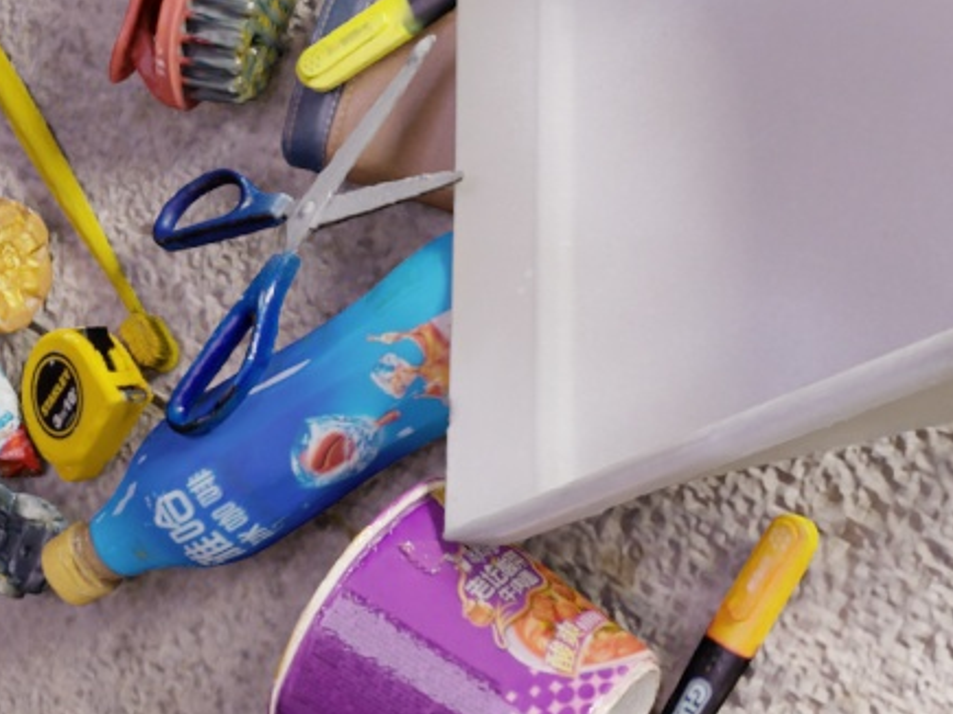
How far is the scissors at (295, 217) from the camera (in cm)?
74.0
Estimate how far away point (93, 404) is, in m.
0.811
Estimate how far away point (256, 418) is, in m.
0.722
